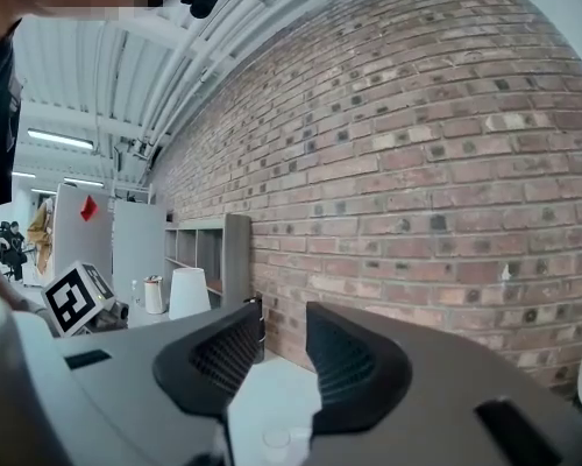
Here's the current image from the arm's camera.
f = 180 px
Q: What's the depth of the surface at (240, 171) in this frame, in cm? Roughly is fine. Just the number.
A: 85
Q: How far away from the viewer does the surface at (177, 242) sit, in cm? Roughly is fine. Just the number.
A: 99
Q: I'd like the distance from the camera to the surface at (217, 143). I need it in cm. Roughly is fine. Just the number.
A: 104
Q: distance camera the surface at (206, 196)
I need it in cm. Roughly is fine. Just the number.
A: 108
Q: the camera and the surface at (233, 238) more than 40 cm apart? Write 1 for yes and 0 for no.
A: 1
Q: Where along the depth axis is the surface at (360, 82), counting from the camera, in cm? Roughly is fine. Just the number.
A: 46
Q: What's the depth of the surface at (360, 148) in this frame, in cm? Roughly is fine. Just the number.
A: 48
